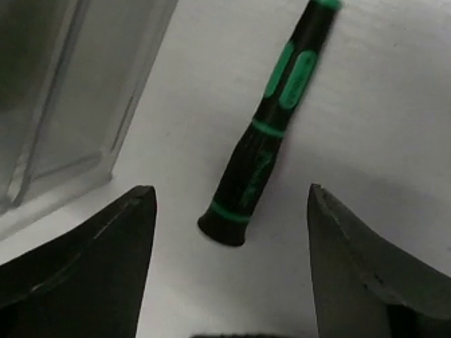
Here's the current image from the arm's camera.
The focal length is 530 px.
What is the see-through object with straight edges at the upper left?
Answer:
A clear plastic container
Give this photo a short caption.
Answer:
Tool lying between gripper fingers
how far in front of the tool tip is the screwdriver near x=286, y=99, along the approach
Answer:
0.044 metres
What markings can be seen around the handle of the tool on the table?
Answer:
It has thin green rings around it and green oval patches nearer its upper end.
